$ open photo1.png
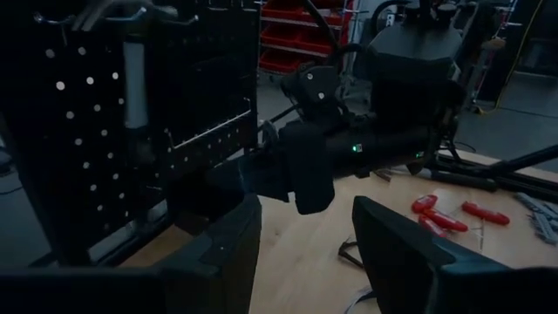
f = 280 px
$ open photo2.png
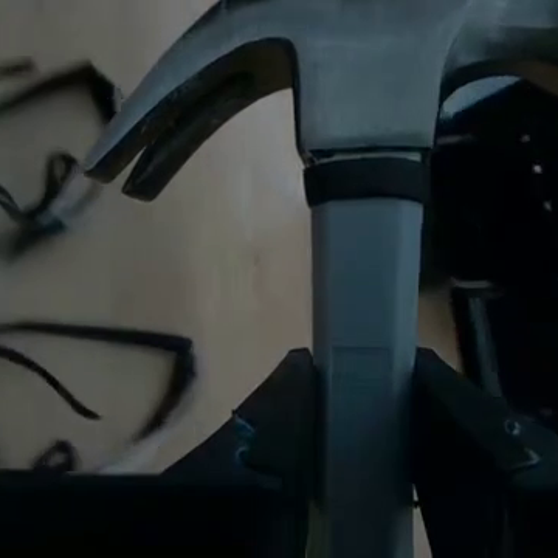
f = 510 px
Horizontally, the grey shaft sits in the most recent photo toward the right.
